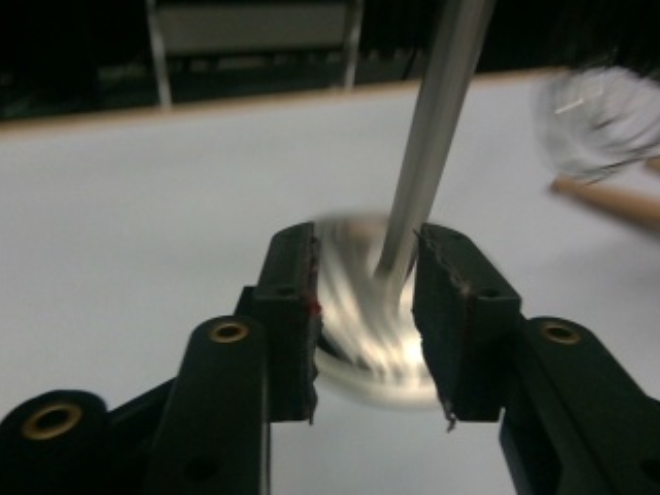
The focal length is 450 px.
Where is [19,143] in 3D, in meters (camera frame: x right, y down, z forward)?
(-0.240, -0.081, 0.342)

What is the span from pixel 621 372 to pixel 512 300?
1.8cm

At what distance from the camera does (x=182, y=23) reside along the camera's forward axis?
147.5 centimetres

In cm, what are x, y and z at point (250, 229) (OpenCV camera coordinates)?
(-5.2, -1.1, 29.2)

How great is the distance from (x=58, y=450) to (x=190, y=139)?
354mm

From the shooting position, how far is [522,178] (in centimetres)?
37.9

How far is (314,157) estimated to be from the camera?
1.212 ft

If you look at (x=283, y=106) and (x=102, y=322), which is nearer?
(x=102, y=322)

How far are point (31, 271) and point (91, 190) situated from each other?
7.9 centimetres

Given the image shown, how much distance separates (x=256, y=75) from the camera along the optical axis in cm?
203.1

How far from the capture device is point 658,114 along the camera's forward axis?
0.53 metres

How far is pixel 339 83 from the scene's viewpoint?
204.8 centimetres

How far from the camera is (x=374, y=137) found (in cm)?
40.7

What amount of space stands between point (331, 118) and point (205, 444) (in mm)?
405

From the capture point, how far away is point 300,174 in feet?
1.14

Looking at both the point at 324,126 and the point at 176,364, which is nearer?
the point at 176,364

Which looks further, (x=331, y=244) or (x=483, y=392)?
(x=331, y=244)

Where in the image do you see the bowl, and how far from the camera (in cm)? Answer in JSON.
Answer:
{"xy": [374, 328], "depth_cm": 23.2}
